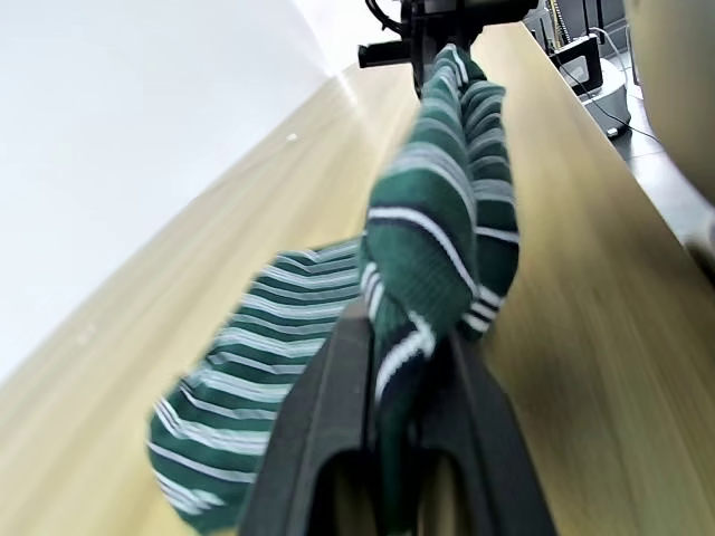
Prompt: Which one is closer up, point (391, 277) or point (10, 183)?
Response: Point (391, 277)

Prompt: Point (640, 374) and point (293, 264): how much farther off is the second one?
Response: Approximately 15cm

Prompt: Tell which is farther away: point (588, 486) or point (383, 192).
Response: Point (588, 486)

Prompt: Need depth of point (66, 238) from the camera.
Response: Approximately 61cm

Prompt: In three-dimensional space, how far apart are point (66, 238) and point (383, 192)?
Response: Approximately 77cm

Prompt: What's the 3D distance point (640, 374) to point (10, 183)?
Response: Approximately 83cm

